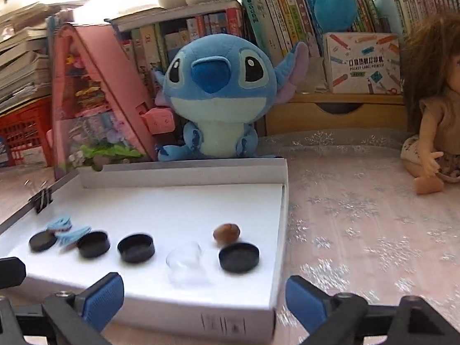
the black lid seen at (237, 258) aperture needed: 33 mm.
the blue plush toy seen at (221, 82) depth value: 341 mm.
